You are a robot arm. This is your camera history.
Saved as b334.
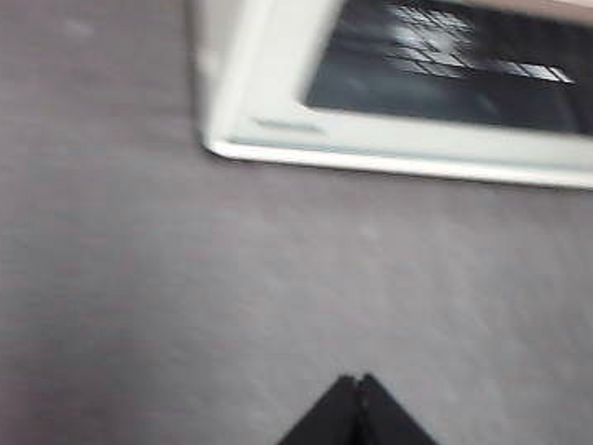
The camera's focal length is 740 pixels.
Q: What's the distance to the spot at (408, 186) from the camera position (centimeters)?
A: ~51.0 cm.
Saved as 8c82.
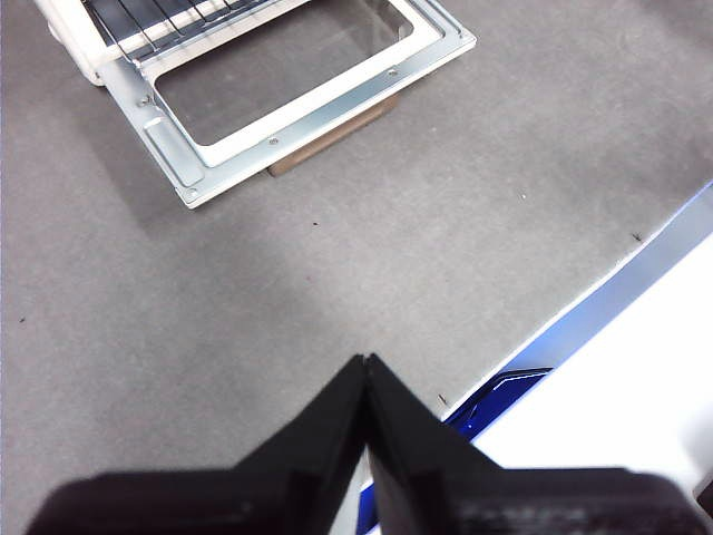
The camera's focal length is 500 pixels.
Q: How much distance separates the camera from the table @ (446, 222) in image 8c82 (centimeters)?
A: ~43.3 cm.
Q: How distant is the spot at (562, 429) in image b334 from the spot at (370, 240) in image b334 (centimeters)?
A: ~16.3 cm.
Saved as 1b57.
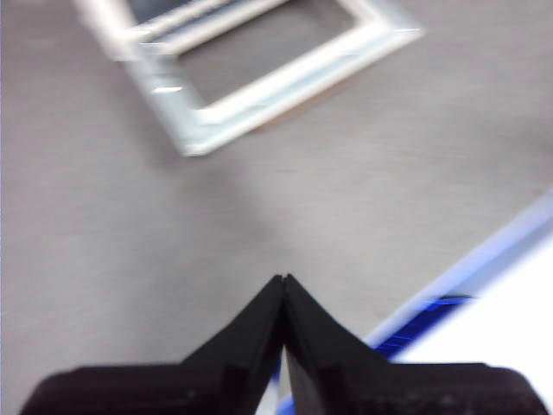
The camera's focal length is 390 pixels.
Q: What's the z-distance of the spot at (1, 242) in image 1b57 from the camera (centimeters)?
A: ~41.9 cm.
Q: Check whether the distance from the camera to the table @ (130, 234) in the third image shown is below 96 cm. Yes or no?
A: Yes.
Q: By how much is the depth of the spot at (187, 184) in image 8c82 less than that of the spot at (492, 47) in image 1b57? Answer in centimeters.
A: 8.7 cm.
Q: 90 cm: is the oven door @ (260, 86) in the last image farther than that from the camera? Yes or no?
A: No.
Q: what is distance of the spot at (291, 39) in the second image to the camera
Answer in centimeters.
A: ~50.3 cm.
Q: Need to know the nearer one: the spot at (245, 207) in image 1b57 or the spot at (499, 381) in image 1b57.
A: The spot at (499, 381) in image 1b57.
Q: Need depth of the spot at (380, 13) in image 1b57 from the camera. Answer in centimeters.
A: ~45.3 cm.
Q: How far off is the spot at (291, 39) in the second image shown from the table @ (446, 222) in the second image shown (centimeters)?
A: ~24.5 cm.
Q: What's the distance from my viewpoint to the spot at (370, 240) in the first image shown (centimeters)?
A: ~47.4 cm.
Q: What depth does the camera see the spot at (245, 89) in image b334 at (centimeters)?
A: ~40.9 cm.
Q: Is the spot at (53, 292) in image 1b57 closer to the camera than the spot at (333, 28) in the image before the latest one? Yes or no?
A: Yes.
